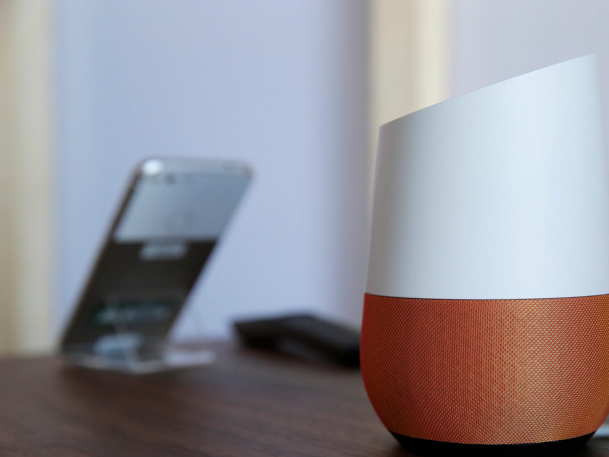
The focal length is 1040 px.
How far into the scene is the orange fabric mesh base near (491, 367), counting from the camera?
36.3 cm, roughly.
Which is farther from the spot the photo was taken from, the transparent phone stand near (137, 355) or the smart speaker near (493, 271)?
I'd go with the transparent phone stand.
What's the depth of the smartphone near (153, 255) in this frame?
About 61.6 cm.
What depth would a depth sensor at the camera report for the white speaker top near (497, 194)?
36.2 cm, roughly.
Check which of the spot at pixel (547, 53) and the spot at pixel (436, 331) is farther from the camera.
It would be the spot at pixel (547, 53).
